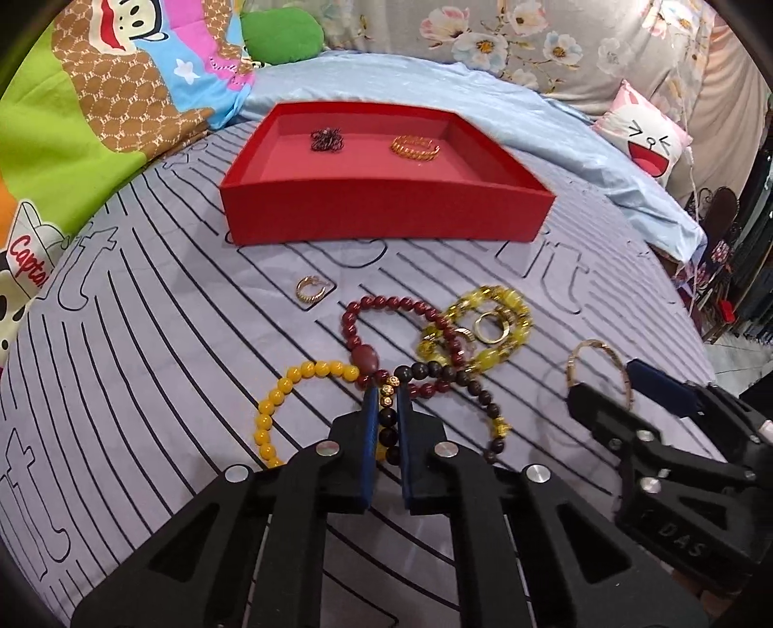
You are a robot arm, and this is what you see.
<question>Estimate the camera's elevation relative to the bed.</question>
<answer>135 mm</answer>
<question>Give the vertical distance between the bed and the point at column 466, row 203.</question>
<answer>35 mm</answer>
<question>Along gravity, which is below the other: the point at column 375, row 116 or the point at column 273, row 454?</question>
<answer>The point at column 273, row 454</answer>
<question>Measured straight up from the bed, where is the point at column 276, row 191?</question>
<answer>44 mm</answer>
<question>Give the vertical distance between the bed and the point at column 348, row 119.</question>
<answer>19 mm</answer>
